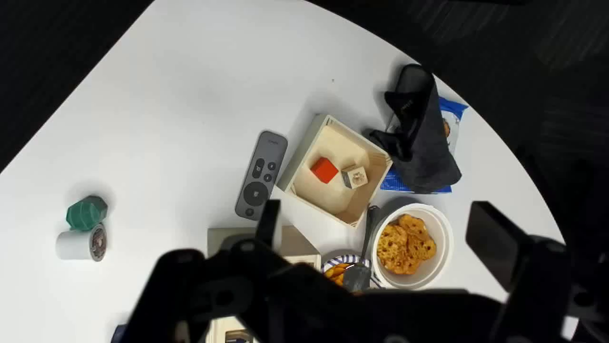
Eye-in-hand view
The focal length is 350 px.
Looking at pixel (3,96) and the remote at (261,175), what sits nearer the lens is the remote at (261,175).
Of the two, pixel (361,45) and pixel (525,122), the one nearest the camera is pixel (361,45).
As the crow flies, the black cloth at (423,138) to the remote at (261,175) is 10.3 in.
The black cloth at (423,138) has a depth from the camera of 21.9 in.
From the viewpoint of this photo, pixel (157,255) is 20.7 in away.
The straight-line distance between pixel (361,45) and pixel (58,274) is 22.6 in.
